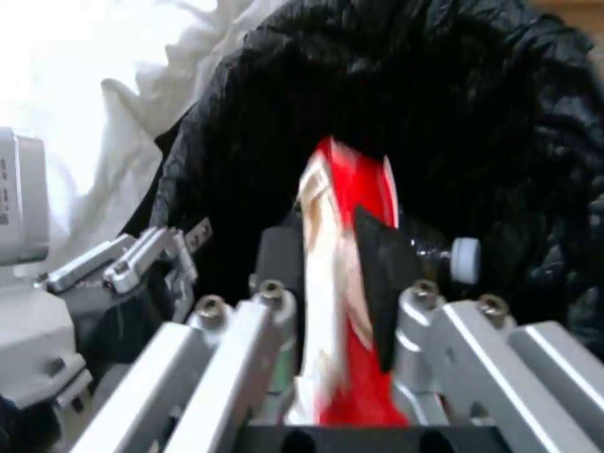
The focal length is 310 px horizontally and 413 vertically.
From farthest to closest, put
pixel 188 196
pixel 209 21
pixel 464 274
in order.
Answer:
pixel 209 21 → pixel 464 274 → pixel 188 196

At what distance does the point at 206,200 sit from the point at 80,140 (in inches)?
10.45

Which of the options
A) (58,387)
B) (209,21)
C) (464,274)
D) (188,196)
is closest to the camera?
(58,387)

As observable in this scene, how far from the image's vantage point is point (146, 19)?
394 mm

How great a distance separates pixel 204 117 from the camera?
20.5 centimetres

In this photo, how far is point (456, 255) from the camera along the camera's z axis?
273mm

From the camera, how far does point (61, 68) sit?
35.0 cm

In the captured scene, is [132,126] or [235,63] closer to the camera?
[235,63]

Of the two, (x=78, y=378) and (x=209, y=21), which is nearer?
(x=78, y=378)

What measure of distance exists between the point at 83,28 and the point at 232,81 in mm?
272

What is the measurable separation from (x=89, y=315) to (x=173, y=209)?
0.076m

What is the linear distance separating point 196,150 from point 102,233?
0.312 metres

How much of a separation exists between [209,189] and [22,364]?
123mm

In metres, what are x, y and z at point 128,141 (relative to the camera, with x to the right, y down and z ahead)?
(-0.231, -0.084, 0.403)

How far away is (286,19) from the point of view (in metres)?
0.221

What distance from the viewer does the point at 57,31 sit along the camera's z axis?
345 mm

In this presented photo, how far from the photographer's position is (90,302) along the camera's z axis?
130 millimetres

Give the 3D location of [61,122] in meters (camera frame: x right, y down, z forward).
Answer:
(-0.283, -0.092, 0.358)

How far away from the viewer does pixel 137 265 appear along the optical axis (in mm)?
143

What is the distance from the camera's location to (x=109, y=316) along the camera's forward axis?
0.427ft

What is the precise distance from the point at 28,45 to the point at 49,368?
1.164ft

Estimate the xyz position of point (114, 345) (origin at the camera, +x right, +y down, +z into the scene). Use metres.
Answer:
(-0.082, 0.039, 0.133)
